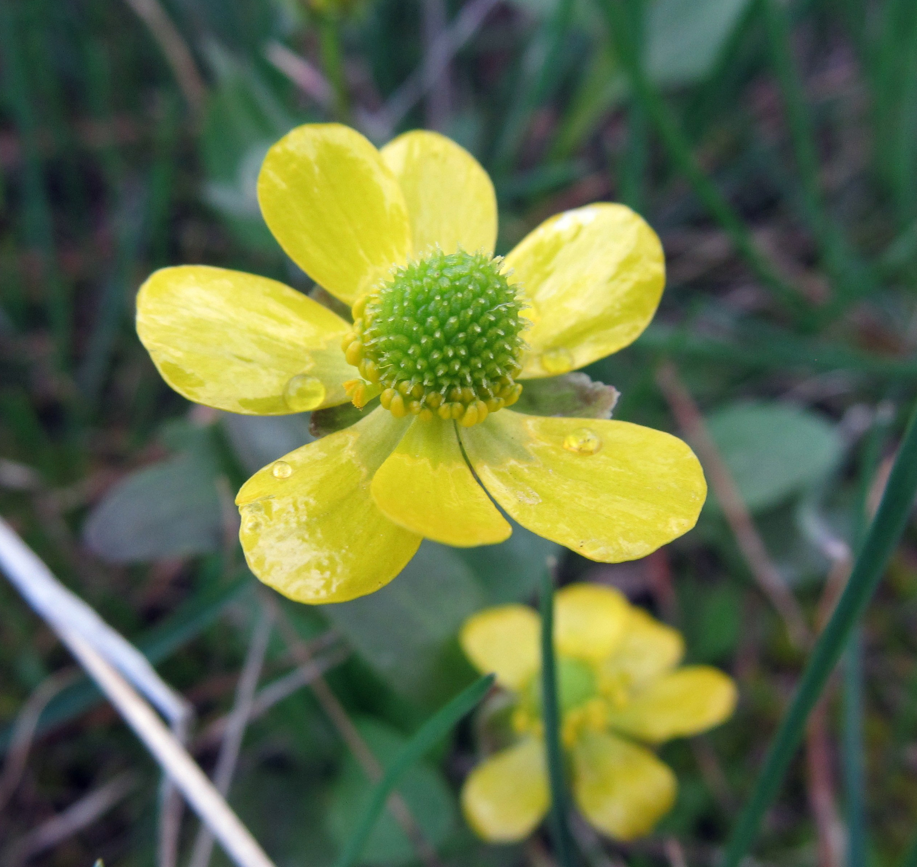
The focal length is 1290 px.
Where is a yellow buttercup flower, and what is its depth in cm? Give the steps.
Position in the image: (421, 367)
Endpoints: (159, 271), (705, 491)
Apparent span = √((705 - 159)² + (491 - 271)²) = 589 px
Actual span ≈ 2.5 cm
Distance from the camera = focal length × actual span / apparent span = 1290 × 2.5 / 589 = 5.5 cm
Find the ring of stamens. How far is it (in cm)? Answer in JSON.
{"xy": [438, 339], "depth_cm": 5.4}
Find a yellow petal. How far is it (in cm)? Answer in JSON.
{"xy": [589, 481], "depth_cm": 5.2}
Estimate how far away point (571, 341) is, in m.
0.057
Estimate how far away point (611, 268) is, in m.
0.056
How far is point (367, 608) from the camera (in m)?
0.068
